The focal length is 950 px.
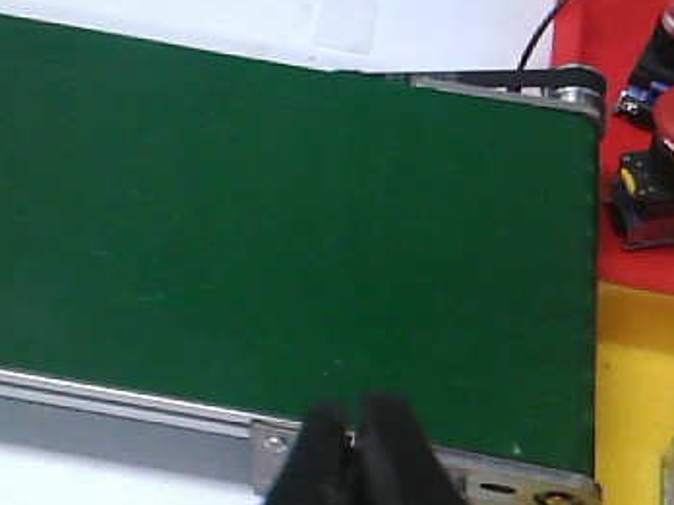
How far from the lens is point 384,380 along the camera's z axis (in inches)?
12.36

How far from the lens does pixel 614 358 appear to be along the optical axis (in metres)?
0.40

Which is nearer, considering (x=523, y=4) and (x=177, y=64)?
(x=177, y=64)

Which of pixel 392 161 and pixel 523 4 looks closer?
pixel 392 161

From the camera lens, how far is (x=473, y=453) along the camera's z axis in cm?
30.3

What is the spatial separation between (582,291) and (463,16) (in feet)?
0.71

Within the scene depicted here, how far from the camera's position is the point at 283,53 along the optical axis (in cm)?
47.8

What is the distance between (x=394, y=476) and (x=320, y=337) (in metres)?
0.23

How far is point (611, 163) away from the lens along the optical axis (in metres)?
0.45

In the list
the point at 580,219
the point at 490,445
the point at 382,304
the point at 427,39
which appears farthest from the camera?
the point at 427,39

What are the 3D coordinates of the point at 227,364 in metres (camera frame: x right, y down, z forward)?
(-0.036, 0.037, 0.314)

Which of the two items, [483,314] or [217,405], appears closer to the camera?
[217,405]

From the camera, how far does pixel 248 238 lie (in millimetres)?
339

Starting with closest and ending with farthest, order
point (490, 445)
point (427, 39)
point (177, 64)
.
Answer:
point (490, 445) → point (177, 64) → point (427, 39)

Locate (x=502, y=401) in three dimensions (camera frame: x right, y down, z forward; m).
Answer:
(0.054, 0.048, 0.312)

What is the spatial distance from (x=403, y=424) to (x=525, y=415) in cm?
21.4

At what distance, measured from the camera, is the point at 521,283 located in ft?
1.10

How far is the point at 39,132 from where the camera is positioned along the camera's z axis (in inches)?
14.04

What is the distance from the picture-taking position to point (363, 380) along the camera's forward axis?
313 mm

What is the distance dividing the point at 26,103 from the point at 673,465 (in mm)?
278

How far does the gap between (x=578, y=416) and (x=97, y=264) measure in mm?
169

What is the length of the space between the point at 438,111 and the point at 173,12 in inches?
7.15

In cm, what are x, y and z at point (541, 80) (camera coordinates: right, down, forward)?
(8.4, -7.1, 38.9)
